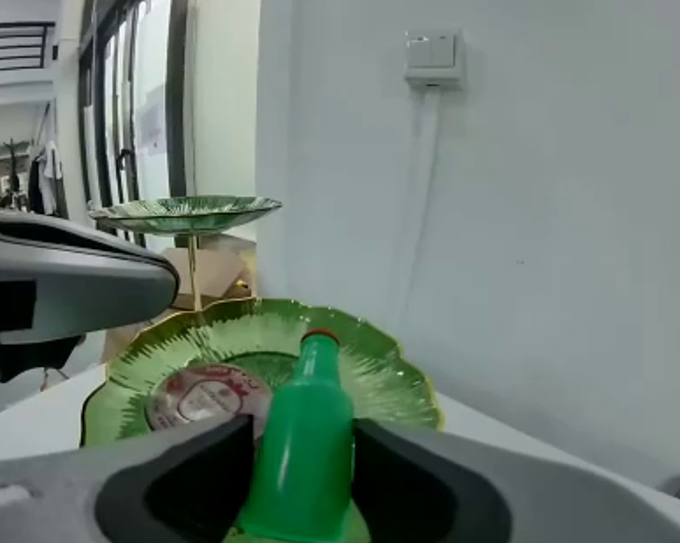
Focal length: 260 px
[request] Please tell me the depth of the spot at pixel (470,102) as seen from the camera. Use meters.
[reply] 0.361 meters.
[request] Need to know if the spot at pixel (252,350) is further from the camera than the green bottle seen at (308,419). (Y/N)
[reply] Y.
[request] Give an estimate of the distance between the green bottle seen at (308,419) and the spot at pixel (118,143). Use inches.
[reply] 97.2 inches.
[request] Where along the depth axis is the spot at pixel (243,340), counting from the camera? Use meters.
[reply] 0.205 meters.
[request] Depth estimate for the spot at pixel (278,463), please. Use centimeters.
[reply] 8.5 centimeters.
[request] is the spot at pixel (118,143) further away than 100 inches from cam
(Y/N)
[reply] N.
